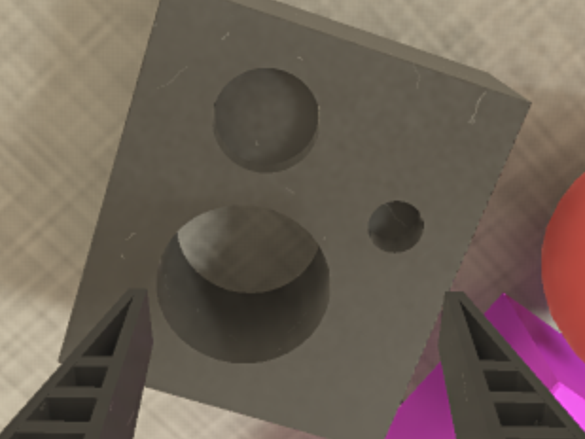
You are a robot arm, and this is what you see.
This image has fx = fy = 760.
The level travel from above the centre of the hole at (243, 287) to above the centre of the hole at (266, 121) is 0.046 meters.
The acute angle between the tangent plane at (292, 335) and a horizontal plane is 90°.
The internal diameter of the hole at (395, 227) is 0.015 meters.
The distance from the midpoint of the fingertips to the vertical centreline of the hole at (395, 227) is 0.027 meters.
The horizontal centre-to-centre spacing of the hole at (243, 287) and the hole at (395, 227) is 0.043 meters.
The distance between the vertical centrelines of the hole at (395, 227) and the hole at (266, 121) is 0.044 meters.
